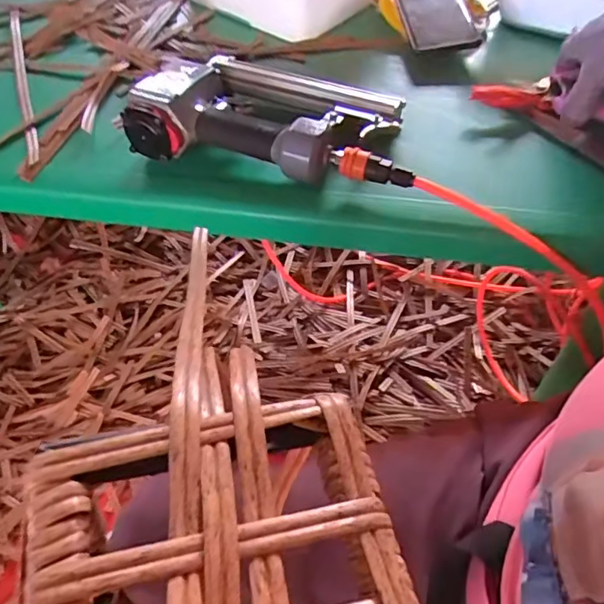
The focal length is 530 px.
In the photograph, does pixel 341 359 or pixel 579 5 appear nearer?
pixel 579 5

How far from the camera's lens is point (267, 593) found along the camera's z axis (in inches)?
7.12

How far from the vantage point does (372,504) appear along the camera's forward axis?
0.690 ft

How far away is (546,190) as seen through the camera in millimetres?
457

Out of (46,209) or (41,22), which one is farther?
(41,22)

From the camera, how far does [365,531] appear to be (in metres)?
0.202

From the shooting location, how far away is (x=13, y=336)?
96.6 cm

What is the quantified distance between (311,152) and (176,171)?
0.144 metres

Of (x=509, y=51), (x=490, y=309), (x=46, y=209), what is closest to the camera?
(x=46, y=209)

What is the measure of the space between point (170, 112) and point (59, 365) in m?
0.621

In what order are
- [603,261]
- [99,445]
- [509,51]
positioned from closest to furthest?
[99,445] → [603,261] → [509,51]

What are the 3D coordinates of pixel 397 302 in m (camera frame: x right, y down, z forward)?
(0.174, 0.001, 0.964)

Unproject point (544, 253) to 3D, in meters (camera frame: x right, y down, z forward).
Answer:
(0.204, -0.041, 0.443)

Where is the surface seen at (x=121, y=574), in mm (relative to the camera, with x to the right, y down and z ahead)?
(-60, 91, 176)

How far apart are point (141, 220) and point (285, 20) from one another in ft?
1.038

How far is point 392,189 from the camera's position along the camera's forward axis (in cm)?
46.6

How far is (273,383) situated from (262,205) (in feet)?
1.483

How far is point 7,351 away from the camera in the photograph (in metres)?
0.953

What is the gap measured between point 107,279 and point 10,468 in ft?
1.216

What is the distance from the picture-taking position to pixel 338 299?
0.971m

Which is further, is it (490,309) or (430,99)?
(490,309)

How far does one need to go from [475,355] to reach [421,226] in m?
0.497

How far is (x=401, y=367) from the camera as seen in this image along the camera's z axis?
2.860 feet
